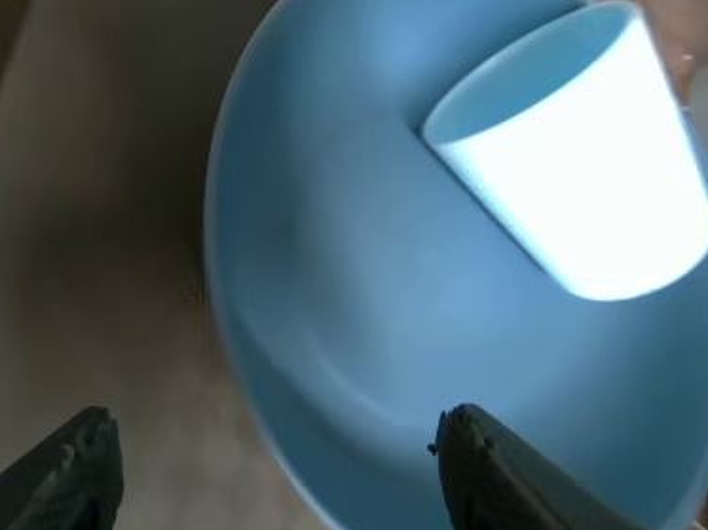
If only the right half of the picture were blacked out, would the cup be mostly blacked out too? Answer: yes
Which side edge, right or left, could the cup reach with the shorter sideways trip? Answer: right
